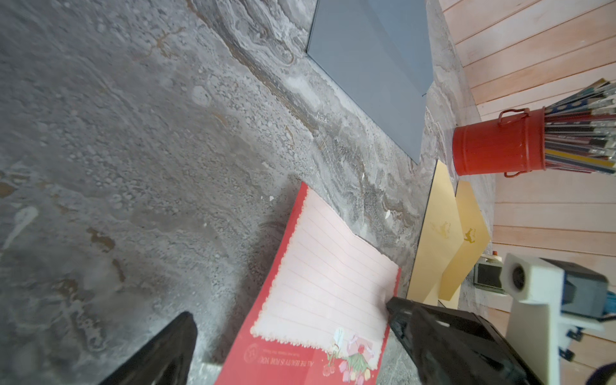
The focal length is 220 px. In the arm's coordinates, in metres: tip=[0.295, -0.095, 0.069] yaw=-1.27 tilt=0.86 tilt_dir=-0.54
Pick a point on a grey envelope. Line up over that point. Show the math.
Grey envelope: pixel (369, 43)
Where the gripper would land: (246, 286)
Gap right in the image ~ 0.131 m
Gap up in the image ~ 0.209 m
Image right, in the arm's axes = (cos(yaw), sin(yaw)) = (cos(-1.27), sin(-1.27)) = (0.296, -0.955)
Image up, in the arm's axes = (-sin(yaw), cos(yaw)) = (0.955, 0.296)
Move = gap right * image right + gap up * image up = 0.131 * (0.296, -0.955) + 0.209 * (0.955, 0.296) = (0.238, -0.063) m
Target = tip + move = (0.295, -0.095) + (0.238, -0.063) = (0.533, -0.158) m
Distance to move = sqrt(0.238**2 + (-0.063)**2) = 0.246 m
Lined up already (within 0.02 m)? 0.246 >= 0.02, so no
